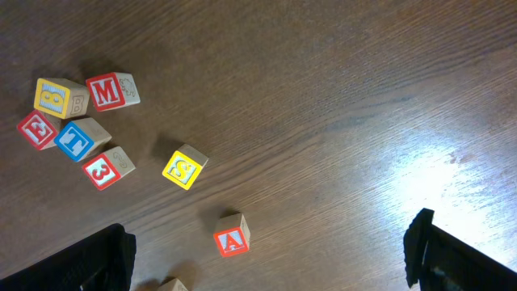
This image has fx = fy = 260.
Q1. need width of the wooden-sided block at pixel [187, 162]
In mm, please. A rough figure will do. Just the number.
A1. 31

